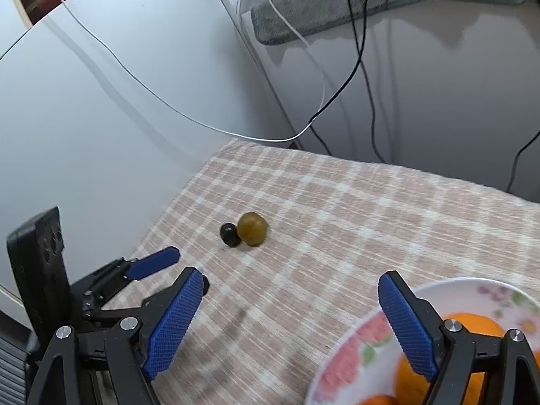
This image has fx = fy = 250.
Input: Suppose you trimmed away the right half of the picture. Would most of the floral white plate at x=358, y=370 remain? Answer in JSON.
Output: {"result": "no"}
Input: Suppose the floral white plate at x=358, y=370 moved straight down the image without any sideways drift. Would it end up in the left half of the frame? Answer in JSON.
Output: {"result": "no"}
